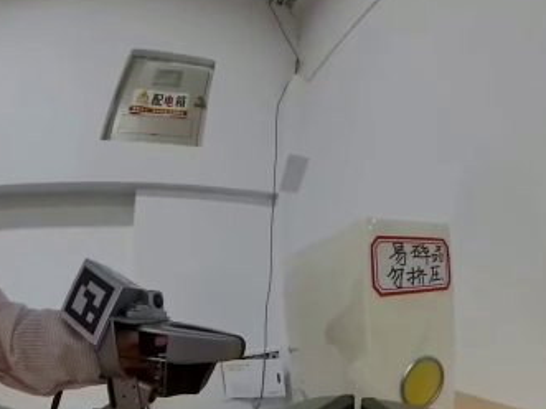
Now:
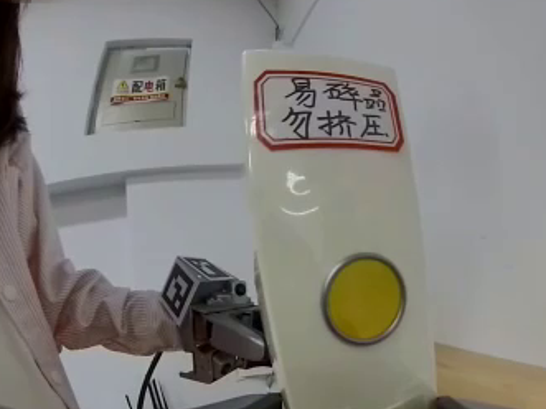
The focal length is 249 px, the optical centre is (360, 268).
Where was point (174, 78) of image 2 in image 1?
[193, 96]
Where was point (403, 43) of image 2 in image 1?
[420, 103]
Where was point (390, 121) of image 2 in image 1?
[448, 269]
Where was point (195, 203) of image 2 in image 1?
[202, 224]
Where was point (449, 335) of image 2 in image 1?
hidden
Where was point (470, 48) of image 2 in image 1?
[482, 119]
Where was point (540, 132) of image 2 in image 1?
[536, 205]
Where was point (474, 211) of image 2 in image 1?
[471, 268]
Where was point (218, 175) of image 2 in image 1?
[228, 199]
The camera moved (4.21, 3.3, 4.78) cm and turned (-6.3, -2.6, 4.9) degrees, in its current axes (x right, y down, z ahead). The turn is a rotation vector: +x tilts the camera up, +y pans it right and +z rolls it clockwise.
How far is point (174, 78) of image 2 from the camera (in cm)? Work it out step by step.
Same point in image 1: (193, 96)
Lens distortion: too large to triangulate
Depth by eye: about 84.9 cm
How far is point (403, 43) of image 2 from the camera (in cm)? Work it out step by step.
Same point in image 1: (420, 103)
Lens distortion: too large to triangulate
Depth by eye: about 51.4 cm
